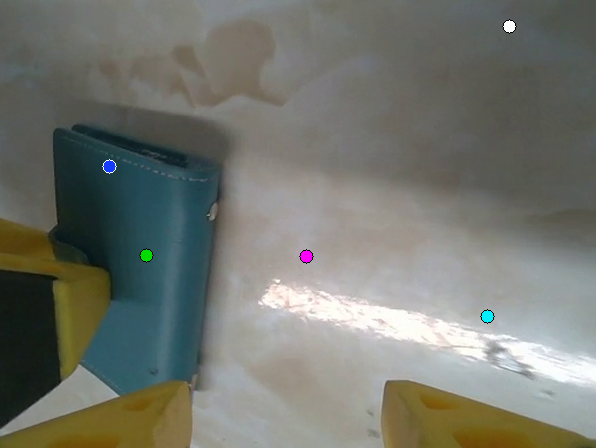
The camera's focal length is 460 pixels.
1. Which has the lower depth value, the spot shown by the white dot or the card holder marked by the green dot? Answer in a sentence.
It looks like the spot shown by the white dot is nearer.
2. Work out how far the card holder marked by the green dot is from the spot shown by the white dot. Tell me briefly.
Looks like 13.1 centimeters.
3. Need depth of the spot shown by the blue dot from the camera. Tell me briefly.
Looks like 15.7 centimeters.
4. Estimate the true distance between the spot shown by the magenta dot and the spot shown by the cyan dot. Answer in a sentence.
I get 5.9 centimeters.
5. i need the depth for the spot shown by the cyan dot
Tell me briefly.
Depth: 13.5 centimeters.
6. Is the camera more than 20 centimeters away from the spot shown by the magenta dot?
no
